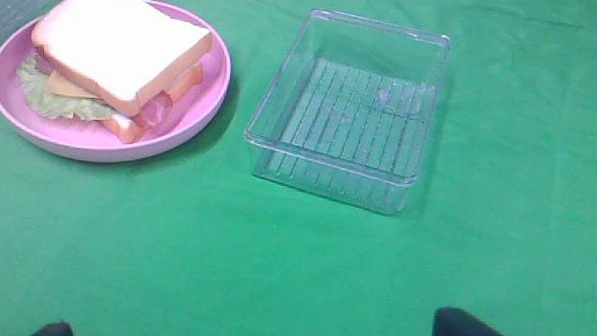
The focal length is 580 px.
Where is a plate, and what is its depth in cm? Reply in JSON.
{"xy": [74, 138], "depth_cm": 47.9}
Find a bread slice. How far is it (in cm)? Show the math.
Location: (115, 45)
Endpoints: (59, 5), (176, 78)
Size in the image = sqrt((176 - 59)^2 + (78 - 5)^2) = 138 px
True size: about 12.5 cm
Depth = focal length * true size / size in the image = 580 * 12.5 / 138 = 52.5 cm
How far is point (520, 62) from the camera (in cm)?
57.9
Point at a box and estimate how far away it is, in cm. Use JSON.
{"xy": [337, 129], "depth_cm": 50.8}
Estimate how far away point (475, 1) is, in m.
0.646
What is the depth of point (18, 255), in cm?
41.4
